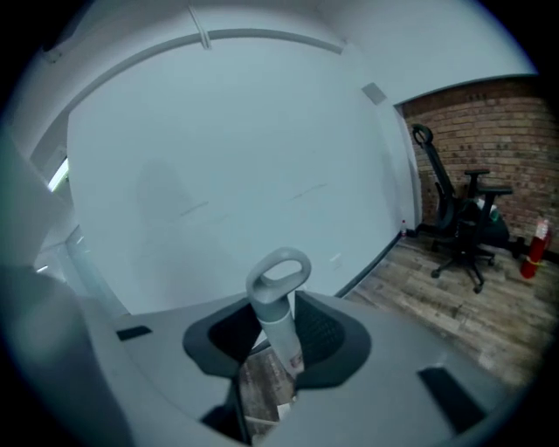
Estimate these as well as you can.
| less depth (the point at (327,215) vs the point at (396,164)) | point at (327,215) |
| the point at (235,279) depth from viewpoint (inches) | 24.6 |
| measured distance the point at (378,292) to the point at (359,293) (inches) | 6.3 |
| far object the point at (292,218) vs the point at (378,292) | point at (378,292) |
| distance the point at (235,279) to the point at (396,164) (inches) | 67.9 |
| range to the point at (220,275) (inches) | 23.4 |
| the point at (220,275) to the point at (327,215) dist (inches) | 27.1 |
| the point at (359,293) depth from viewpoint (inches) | 36.3 |
